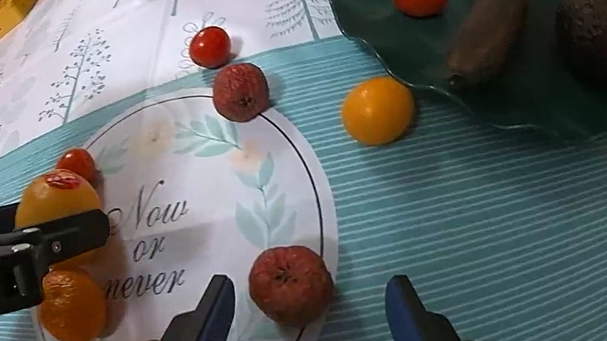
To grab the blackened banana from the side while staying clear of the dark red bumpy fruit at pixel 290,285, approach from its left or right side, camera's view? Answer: right
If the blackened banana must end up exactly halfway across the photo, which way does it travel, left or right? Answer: left
